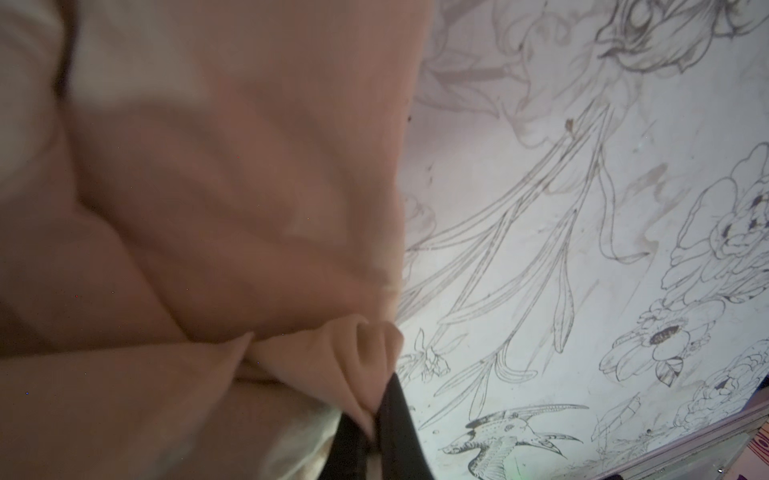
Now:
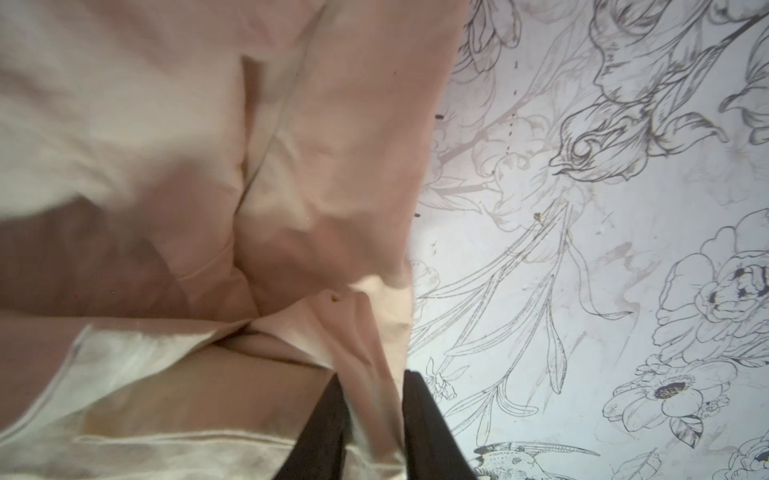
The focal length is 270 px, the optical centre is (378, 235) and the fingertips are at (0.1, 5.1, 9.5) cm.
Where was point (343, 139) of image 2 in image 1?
out of view
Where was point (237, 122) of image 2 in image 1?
out of view
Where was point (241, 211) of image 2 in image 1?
[70, 88]
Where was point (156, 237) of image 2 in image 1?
out of view
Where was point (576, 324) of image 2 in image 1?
[590, 272]
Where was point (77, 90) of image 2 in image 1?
out of view
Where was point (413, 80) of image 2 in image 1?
out of view
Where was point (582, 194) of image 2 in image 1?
[628, 92]
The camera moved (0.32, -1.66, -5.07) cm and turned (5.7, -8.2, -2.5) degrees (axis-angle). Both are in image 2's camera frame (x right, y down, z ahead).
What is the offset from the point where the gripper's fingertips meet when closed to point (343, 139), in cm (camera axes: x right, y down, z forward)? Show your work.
Same point in image 1: out of view, so can't triangulate
Estimated depth ≈ 11.3 cm
Right of the camera ≈ -1.4 cm
Down from the camera ≈ -3.8 cm
Offset = (right, down, depth) − fingertips = (-1.4, -3.8, 11.3) − (0.1, 5.1, 9.5) = (-1.5, -8.9, 1.8) cm
Would the fingertips close on that exact spot? no
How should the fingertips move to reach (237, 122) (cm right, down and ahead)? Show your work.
Same point in image 1: out of view, so can't triangulate
Estimated depth ≈ 10.0 cm
Right of the camera ≈ -5.2 cm
Down from the camera ≈ -3.9 cm
Offset = (right, down, depth) − fingertips = (-5.2, -3.9, 10.0) − (0.1, 5.1, 9.5) = (-5.3, -9.0, 0.5) cm
Would the fingertips close on that exact spot? no
